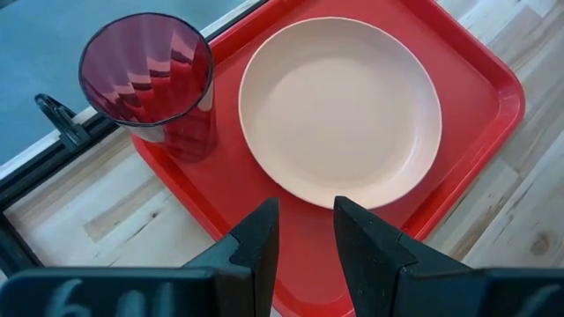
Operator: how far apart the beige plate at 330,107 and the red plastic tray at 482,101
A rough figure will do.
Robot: 23 centimetres
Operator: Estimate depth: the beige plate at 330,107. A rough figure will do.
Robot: 37 centimetres
